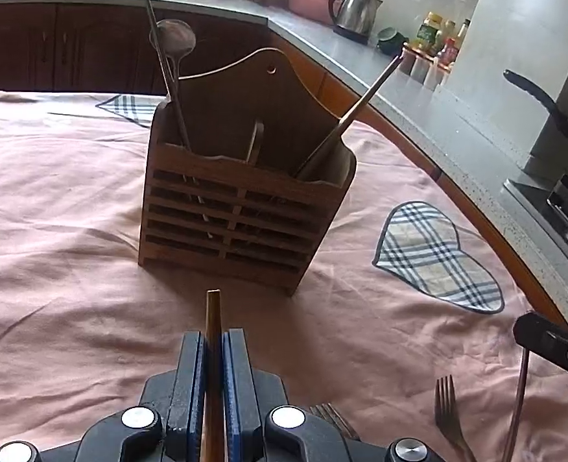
> What's the z-distance of the spot at pixel column 131, row 23 from the camera?
The spot at pixel column 131, row 23 is at a depth of 43.9 in.
> The spot at pixel column 194, row 63 from the spot at pixel column 131, row 23, distance?
Straight-line distance, the spot at pixel column 194, row 63 to the spot at pixel column 131, row 23: 10.5 in.
> How far away does the spot at pixel column 108, row 244 sit from the point where this was shot?
From the viewpoint of this photo, the spot at pixel column 108, row 244 is 12.7 in away.
> closer to camera: the spot at pixel column 386, row 52 or the spot at pixel column 393, row 275?
Of the spot at pixel column 386, row 52 and the spot at pixel column 393, row 275, the lower depth value goes to the spot at pixel column 393, row 275.
> Using depth, how far is the spot at pixel column 386, row 52 from the spot at pixel column 393, row 275?
The estimated distance from the spot at pixel column 393, row 275 to the spot at pixel column 386, row 52 is 49.4 in.
> Please determine how far apart the spot at pixel column 108, row 244 and the spot at pixel column 76, row 342 are.
The spot at pixel column 108, row 244 and the spot at pixel column 76, row 342 sit about 4.1 in from each other.
